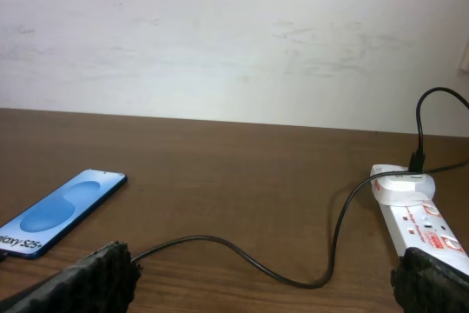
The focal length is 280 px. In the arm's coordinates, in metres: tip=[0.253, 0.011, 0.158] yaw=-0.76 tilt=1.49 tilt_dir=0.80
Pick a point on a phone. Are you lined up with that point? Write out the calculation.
Phone: pixel (28, 236)
Where the gripper would land if lowered vertically: below the picture
Offset right in the picture ~ -0.263 m
Offset up in the picture ~ 0.160 m
Picture right, in the arm's axes = (cos(yaw), sin(yaw)) = (cos(-0.76), sin(-0.76)) = (0.725, -0.689)
Picture up, in the arm's axes = (-sin(yaw), cos(yaw)) = (0.689, 0.725)
Move = offset right * picture right + offset up * picture up = -0.263 * (0.725, -0.689) + 0.160 * (0.689, 0.725) = (-0.080, 0.297) m
New position = tip + move = (0.253, 0.011) + (-0.080, 0.297) = (0.173, 0.308) m
Distance to move = sqrt((-0.080)**2 + 0.297**2) = 0.308 m
Lined up (within 0.02 m)? 0.308 >= 0.02, so no
